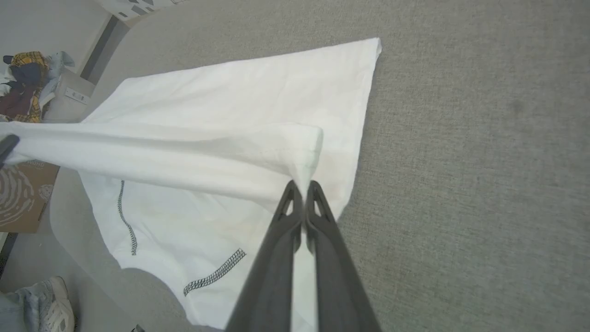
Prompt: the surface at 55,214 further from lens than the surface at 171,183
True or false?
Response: True.

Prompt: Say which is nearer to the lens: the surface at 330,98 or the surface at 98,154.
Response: The surface at 330,98.

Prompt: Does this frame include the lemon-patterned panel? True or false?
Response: False.

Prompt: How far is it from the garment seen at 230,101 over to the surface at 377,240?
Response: Approximately 18 centimeters.

